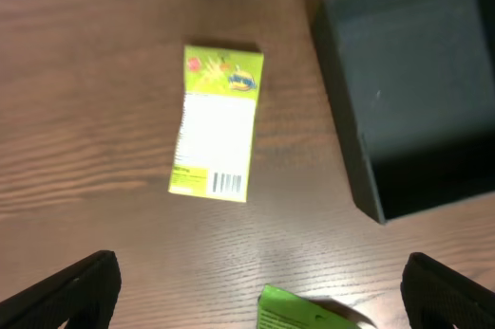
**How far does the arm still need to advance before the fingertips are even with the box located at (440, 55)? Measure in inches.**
10.8 inches

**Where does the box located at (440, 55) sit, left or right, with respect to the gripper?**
Right

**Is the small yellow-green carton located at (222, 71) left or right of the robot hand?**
Left

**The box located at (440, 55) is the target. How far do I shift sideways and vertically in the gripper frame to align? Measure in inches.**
7.7 inches to the right and 1.1 inches up

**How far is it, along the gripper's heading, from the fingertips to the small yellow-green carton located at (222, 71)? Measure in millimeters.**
241 millimeters

